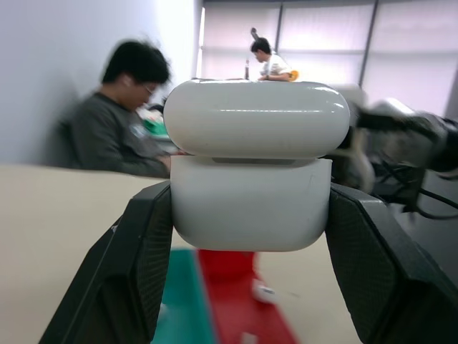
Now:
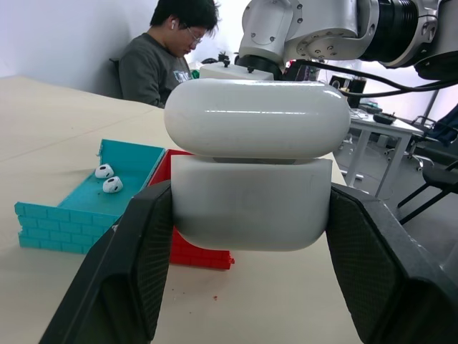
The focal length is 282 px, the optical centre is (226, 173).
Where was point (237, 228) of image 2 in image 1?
moved
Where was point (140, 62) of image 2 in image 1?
[96, 123]
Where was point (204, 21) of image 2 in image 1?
[157, 76]
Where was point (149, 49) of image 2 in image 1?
[104, 108]
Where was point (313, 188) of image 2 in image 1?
moved
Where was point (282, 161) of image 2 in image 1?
moved
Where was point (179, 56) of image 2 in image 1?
[135, 111]
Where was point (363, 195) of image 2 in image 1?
on the gripper
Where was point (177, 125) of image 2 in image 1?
moved
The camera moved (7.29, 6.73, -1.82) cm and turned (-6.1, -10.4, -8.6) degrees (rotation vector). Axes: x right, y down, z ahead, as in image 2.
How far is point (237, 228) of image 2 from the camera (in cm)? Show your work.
In image 1: it moved, so can't triangulate
Depth ≈ 8.5 cm
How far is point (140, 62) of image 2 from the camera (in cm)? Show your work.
In image 1: (96, 123)
Lens distortion: small
Without the rotation = (96, 123) rotated by (6.1, 10.4, 8.6) degrees = (162, 81)
Shift in x = 162 − 140 = 22 px
Pixels from centre = 162 − 226 = -64 px
Depth = (focal length × move right − pixels from centre × move ahead) ÷ shift = (282 × 7.29 − (-64) × (-1.82)) ÷ 22 = (2055.78 − 116.48) ÷ 22 = 1939.3 ÷ 22 = 88.1 cm
